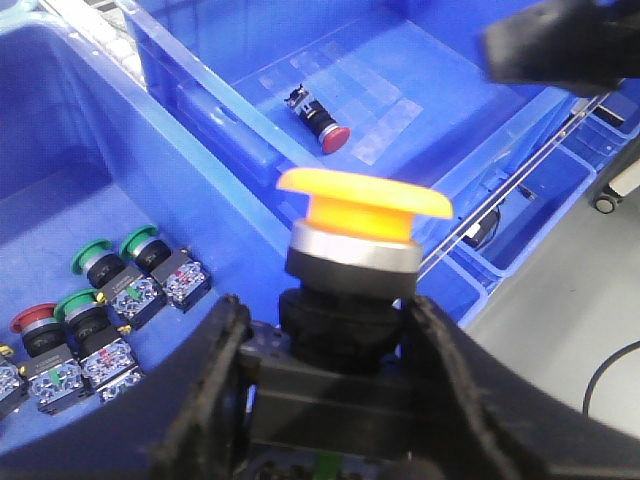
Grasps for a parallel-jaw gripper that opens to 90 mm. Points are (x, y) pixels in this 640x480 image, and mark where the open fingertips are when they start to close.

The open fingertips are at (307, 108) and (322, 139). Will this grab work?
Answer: No

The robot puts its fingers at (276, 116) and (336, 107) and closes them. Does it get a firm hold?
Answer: Yes

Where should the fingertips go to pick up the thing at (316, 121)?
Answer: [[294, 137], [330, 105]]

